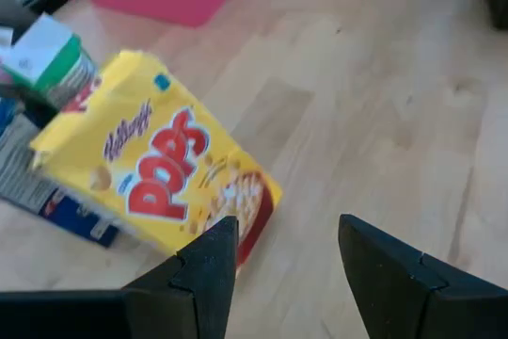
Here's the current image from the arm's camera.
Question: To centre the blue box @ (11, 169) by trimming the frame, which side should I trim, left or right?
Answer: right

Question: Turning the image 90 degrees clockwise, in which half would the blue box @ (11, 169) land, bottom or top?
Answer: top

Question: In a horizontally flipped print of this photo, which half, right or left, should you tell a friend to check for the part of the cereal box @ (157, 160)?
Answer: right

